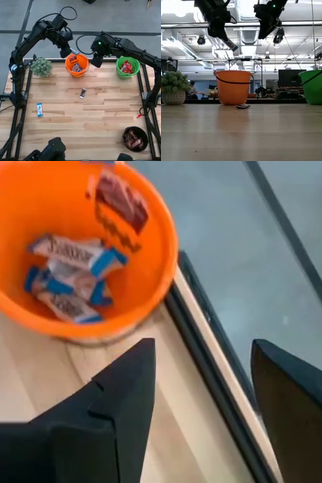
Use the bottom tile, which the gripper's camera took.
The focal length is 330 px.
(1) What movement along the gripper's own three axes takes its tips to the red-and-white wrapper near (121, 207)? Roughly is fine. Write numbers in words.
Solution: seventy-two millimetres left, twenty-nine millimetres up and two hundred fifty-two millimetres forward
